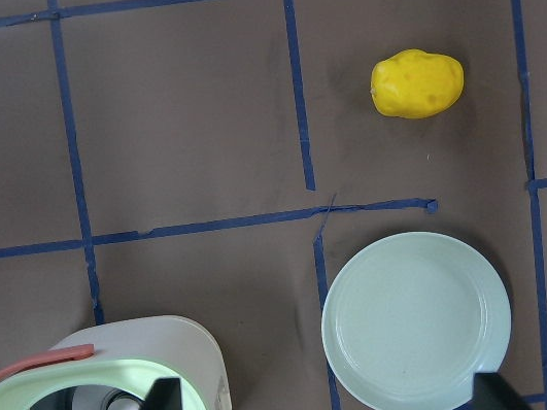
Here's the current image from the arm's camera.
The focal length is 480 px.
Question: what depth is pixel (203, 342) at
Answer: As far as I can tell, pixel (203, 342) is 0.476 m from the camera.

Question: What's the camera depth reading for pixel (400, 126)?
Answer: Along the camera's viewing axis, pixel (400, 126) is 0.502 m out.

Question: More than 0.7 m between the camera and pixel (195, 242)?
Answer: no

Question: What's the camera depth reading for pixel (310, 137)?
Answer: Seen from the camera, pixel (310, 137) lies at a depth of 0.505 m.

Question: So how far away from us is pixel (441, 191) in this picture?
Answer: The estimated depth of pixel (441, 191) from the camera is 0.506 m.

Question: Work out how far pixel (159, 125) is from the camera's viewpoint.
Answer: From the lens, pixel (159, 125) is about 0.508 m away.

